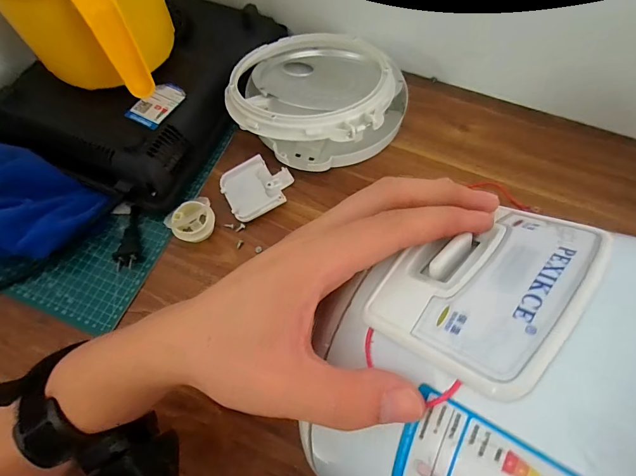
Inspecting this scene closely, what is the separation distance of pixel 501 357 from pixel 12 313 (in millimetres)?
463

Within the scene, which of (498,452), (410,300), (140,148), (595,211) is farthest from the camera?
(595,211)

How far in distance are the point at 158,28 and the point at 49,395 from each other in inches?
15.77

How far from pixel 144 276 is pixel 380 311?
32.1cm

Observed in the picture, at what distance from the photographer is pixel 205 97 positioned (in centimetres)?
45.6

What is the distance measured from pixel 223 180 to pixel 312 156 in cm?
11.4

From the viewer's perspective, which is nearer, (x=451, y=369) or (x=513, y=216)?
(x=451, y=369)

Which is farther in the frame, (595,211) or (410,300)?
(595,211)

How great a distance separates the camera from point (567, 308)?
0.132 m

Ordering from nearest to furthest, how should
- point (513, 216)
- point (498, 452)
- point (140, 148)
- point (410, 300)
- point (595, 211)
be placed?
1. point (498, 452)
2. point (410, 300)
3. point (513, 216)
4. point (140, 148)
5. point (595, 211)

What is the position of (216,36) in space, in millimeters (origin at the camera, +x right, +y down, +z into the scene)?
(-140, -278, 505)

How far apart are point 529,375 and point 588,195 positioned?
418mm

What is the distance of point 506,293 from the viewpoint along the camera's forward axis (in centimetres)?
14.3

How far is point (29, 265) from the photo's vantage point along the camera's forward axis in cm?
41.1

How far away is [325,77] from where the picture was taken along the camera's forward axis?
48.8 cm

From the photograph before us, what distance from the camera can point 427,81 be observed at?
1.721 feet

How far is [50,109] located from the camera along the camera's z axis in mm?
458

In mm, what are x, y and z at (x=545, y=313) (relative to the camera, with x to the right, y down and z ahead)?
(82, 27, 133)

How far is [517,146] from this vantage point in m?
0.473

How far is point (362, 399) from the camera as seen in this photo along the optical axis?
137 millimetres

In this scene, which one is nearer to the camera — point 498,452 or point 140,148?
point 498,452

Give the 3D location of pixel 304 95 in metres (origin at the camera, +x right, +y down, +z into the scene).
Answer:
(-0.016, -0.171, 0.440)

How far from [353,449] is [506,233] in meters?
0.139
